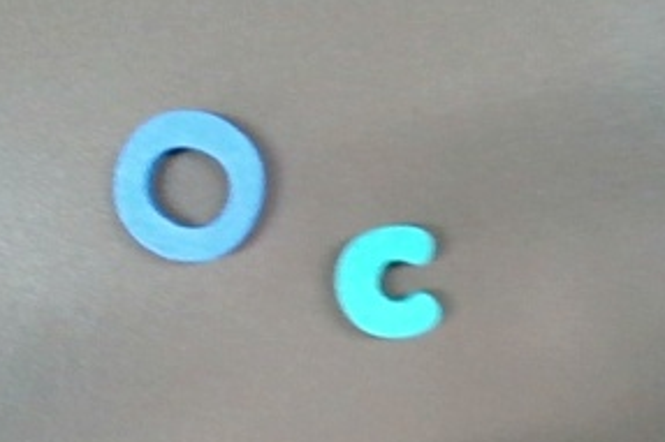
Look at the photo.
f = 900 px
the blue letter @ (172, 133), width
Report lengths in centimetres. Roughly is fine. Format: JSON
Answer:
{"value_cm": 3}
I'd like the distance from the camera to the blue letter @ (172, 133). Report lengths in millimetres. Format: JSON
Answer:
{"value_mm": 194}
